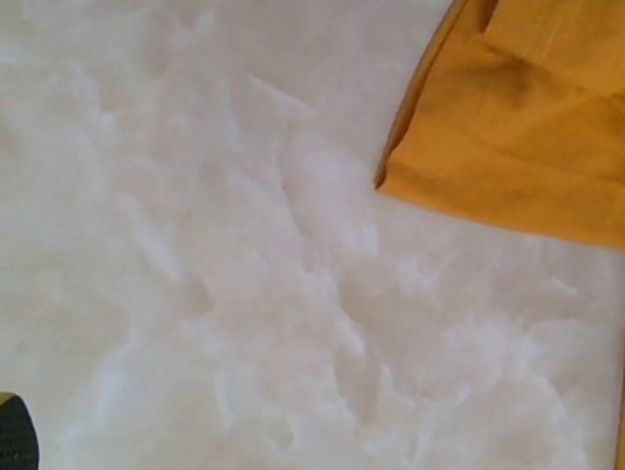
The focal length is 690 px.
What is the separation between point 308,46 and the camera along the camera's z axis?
212 mm

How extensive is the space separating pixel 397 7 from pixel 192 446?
0.15 metres

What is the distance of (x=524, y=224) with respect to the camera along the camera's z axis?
24.5 centimetres

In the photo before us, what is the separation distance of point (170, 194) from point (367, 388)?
94 millimetres

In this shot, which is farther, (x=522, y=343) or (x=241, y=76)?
(x=522, y=343)

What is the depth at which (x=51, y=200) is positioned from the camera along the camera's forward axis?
19.8 cm

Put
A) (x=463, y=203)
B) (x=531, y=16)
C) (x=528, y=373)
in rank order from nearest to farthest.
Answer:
(x=531, y=16)
(x=463, y=203)
(x=528, y=373)

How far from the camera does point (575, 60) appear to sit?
0.22 m

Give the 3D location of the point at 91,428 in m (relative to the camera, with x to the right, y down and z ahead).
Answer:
(-0.064, 0.057, 0.212)

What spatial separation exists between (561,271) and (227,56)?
0.15 metres

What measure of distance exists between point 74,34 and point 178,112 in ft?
0.12

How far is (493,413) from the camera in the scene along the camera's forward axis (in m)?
0.26

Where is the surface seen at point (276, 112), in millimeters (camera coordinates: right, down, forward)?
(-11, -38, 213)

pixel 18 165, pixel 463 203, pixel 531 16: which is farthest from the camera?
pixel 463 203

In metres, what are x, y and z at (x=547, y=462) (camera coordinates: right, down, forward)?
(0.092, 0.088, 0.267)

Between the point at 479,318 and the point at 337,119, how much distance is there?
0.294ft

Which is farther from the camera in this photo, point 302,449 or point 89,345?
point 302,449

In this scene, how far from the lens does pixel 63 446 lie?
0.690 ft

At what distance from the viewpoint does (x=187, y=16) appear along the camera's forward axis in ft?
0.66

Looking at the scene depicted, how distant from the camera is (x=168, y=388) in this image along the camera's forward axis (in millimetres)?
217

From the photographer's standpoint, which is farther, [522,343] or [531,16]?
[522,343]

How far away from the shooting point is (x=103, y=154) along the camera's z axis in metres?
0.20

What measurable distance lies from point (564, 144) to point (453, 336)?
8.0 cm
